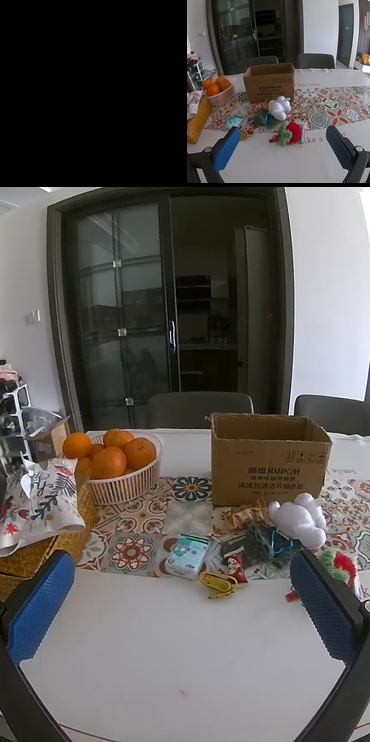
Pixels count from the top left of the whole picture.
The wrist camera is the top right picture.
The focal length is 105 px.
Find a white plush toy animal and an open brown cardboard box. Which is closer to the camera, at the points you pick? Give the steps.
White plush toy animal: pixel (279, 106), depth ≈ 40.3 cm
Open brown cardboard box: pixel (270, 83), depth ≈ 45.9 cm
Depths: 40.3 < 45.9
Answer: white plush toy animal
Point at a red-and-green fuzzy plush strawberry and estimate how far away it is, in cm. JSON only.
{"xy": [290, 132], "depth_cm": 31.6}
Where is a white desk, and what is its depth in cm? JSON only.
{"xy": [282, 171], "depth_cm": 26.5}
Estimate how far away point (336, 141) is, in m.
0.083
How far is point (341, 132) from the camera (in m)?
0.356
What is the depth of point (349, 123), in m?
0.384
